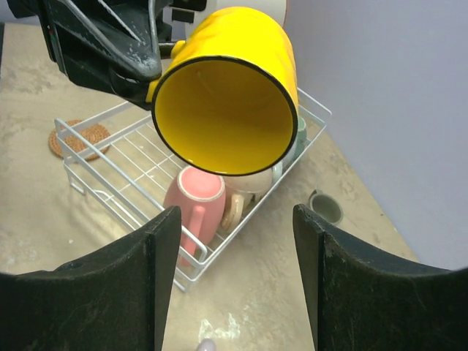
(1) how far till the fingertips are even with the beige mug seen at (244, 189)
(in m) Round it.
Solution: The forward offset of the beige mug seen at (244, 189) from the gripper's fingertips along the gripper's axis is 0.16 metres.
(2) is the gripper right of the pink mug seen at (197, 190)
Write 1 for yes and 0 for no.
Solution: 1
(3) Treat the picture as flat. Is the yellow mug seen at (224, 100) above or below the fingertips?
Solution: The yellow mug seen at (224, 100) appears above the fingertips in the picture.
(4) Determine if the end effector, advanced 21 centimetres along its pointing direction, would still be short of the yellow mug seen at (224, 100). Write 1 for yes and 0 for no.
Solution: 0
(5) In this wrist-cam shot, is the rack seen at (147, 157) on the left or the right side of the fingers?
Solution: Relative to the end effector, the rack seen at (147, 157) falls on the left.
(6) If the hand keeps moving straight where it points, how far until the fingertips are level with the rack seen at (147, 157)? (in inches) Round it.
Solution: Projected onto the approach axis, the distance from the fingertips to the rack seen at (147, 157) comes to 11 inches.
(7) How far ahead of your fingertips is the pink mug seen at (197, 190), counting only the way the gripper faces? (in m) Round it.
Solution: Along the gripper's pointing direction, the pink mug seen at (197, 190) lies ahead of the fingertips by 0.12 metres.
